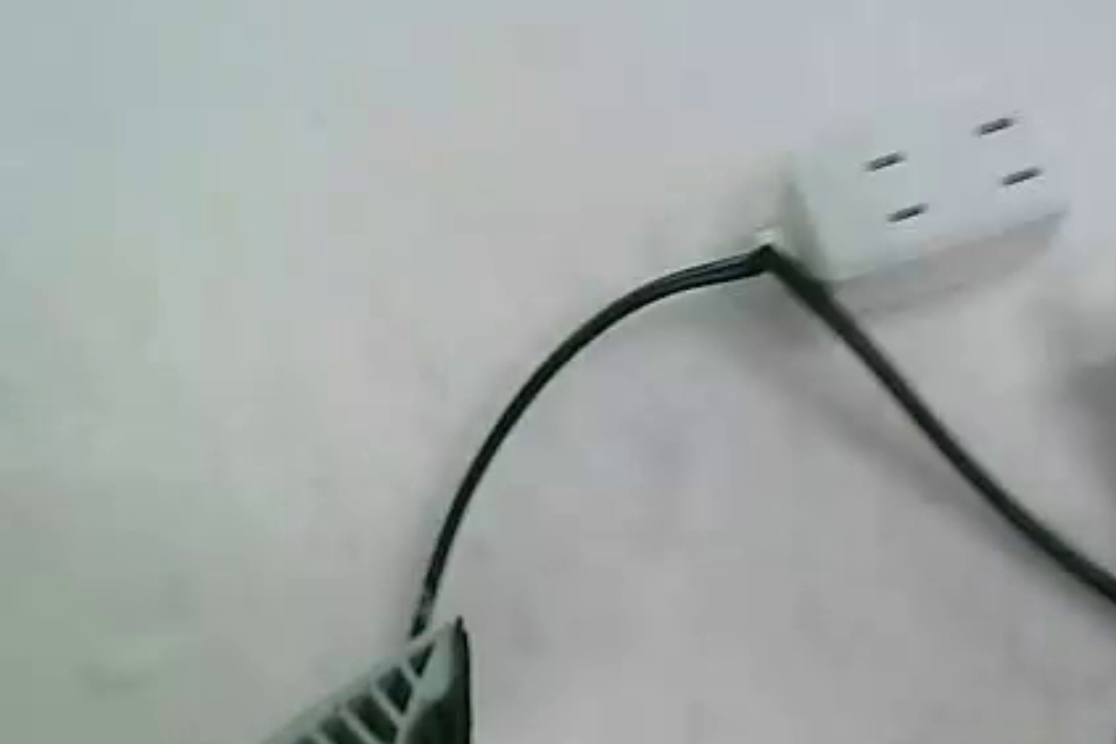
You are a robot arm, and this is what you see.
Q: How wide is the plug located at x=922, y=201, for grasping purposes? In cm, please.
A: 3.5 centimeters
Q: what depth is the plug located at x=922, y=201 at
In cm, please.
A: 22.7 centimeters
